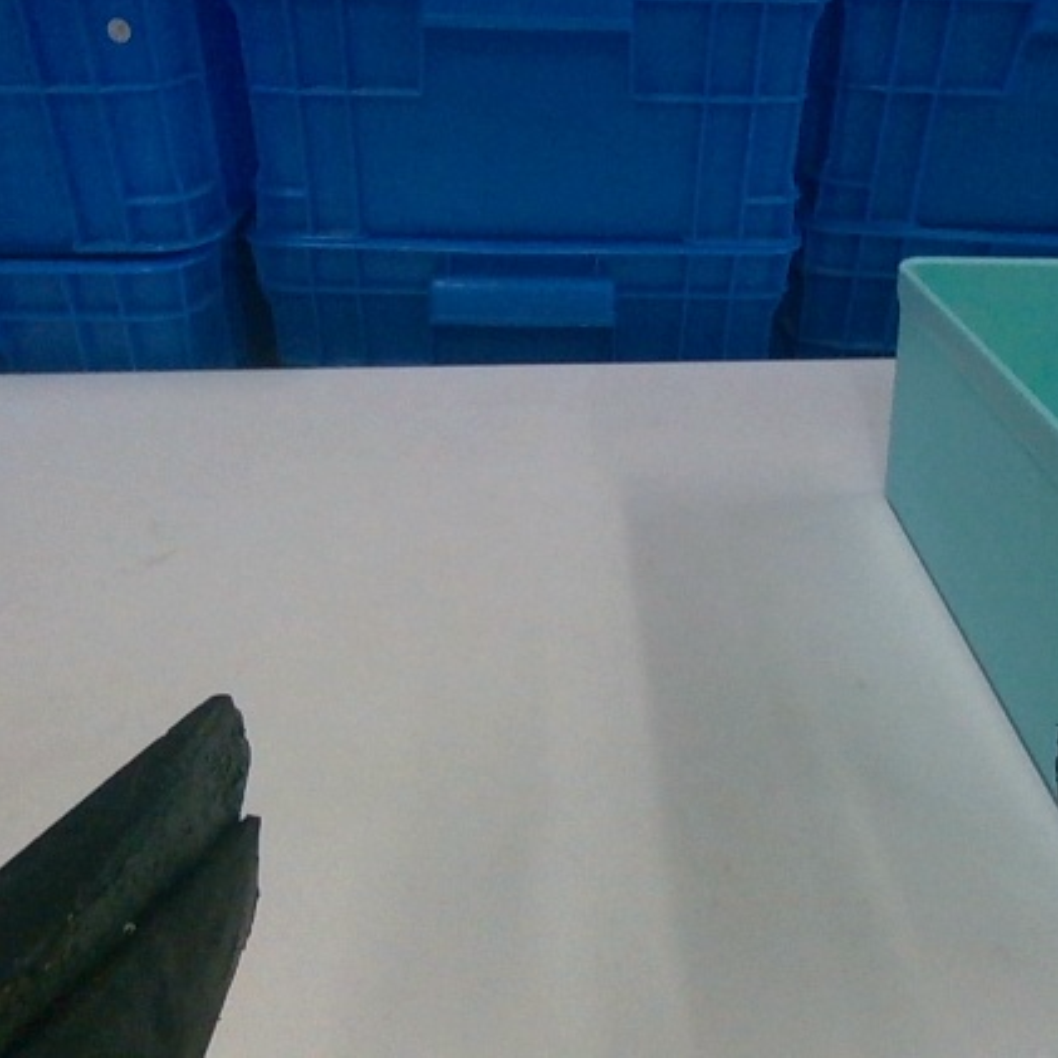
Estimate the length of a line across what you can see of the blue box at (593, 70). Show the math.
Actual size: about 28.4 cm
Edges: (246, 69), (804, 72)
Apparent size = sqrt((804 - 246)^2 + (72 - 69)^2) = 558 px
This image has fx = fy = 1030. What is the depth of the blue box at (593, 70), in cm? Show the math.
Depth = focal length * actual size / apparent size = 1030 * 28.4 / 558 = 52.4 cm
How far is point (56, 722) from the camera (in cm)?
31.5
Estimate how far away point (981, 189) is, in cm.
59.0
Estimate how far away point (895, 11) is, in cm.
54.1
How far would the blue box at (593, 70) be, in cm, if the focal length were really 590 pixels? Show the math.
Depth = focal length * actual size / apparent size = 590 * 28.4 / 558 = 30.0 cm
